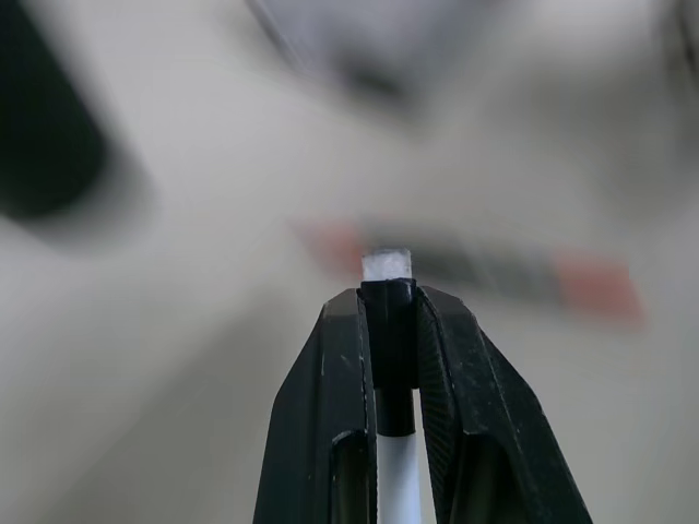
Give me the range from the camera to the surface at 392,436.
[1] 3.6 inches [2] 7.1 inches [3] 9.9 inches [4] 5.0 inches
1
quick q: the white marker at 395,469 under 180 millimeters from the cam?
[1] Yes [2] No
1
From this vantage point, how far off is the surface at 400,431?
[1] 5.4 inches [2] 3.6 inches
2
